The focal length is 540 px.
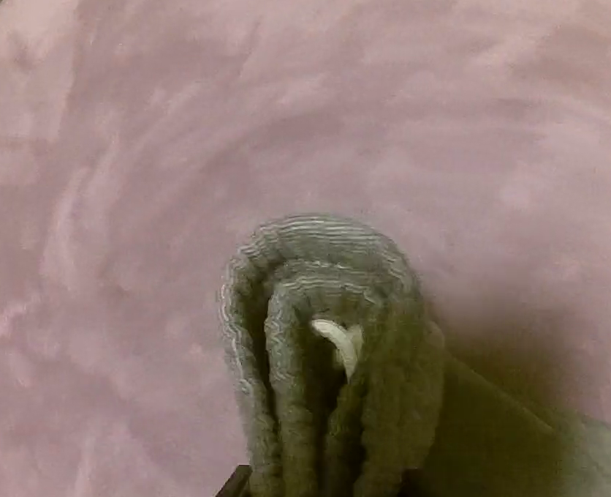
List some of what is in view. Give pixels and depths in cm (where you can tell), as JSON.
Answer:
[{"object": "ribbed waistband", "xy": [326, 312]}, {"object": "plush pink blanket", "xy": [245, 114], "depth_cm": 31.4}]

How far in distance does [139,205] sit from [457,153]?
17.9cm

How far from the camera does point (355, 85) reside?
1.039 ft

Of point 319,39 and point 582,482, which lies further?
point 319,39

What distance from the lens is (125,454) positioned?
0.253m

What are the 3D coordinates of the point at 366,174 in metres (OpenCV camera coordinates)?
(0.033, -0.041, 0.299)

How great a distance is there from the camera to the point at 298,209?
0.294m

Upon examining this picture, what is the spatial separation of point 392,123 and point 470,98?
52 mm

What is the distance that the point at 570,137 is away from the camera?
30.3cm

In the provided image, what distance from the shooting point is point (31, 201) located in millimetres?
306

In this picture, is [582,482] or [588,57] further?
[588,57]

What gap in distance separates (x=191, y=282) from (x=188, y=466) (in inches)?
3.73

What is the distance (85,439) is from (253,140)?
18.6 centimetres

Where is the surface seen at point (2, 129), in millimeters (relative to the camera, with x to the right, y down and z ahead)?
(-202, -90, 326)

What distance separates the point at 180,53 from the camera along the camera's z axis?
1.089 ft

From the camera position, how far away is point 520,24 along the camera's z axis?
329 millimetres

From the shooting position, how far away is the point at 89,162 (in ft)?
1.017
